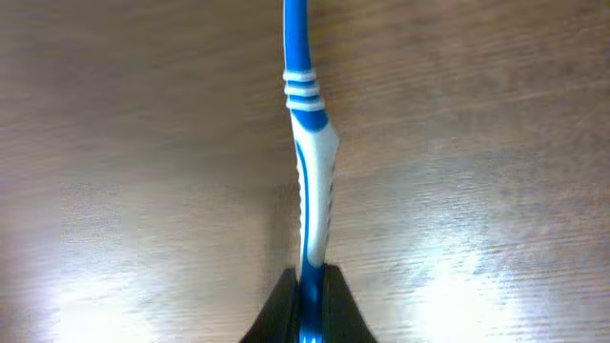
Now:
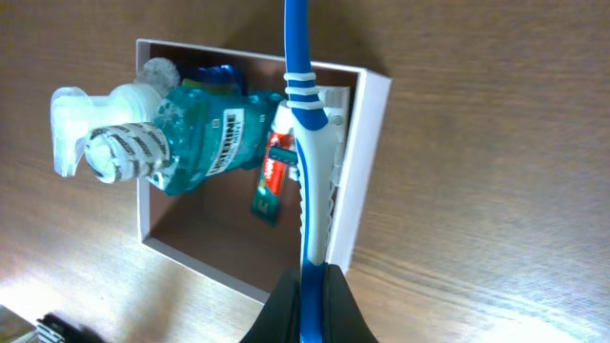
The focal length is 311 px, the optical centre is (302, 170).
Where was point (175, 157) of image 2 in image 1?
out of view
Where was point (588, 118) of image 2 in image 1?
[37, 127]
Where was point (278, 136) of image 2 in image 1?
out of view
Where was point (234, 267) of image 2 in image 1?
out of view
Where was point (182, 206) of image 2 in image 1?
out of view
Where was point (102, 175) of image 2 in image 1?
out of view
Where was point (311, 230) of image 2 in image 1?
moved
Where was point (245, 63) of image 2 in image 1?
out of view
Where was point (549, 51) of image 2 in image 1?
out of view
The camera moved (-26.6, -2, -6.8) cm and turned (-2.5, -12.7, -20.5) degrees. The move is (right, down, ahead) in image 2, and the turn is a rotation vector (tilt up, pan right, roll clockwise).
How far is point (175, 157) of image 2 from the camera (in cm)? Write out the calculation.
Match in image 1: out of view, so can't triangulate
Estimated depth ≈ 19.8 cm
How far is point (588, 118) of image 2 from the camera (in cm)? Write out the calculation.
Match in image 1: (37, 127)
Lens distortion: small
Corrected for the turn = (37, 127) rotated by (2.5, 12.7, 20.5) degrees = (164, 52)
Parallax in x = 164 − 588 = -424 px
Pixels from centre = 164 − 302 = -138 px
Depth = (focal length × move right − pixels from centre × move ahead) ÷ parallax = (311 × (-26.6) − (-138) × (-6.8)) ÷ (-424) = (-8272.6 − 938.4) ÷ (-424) = -9211 ÷ (-424) = 21.7 cm
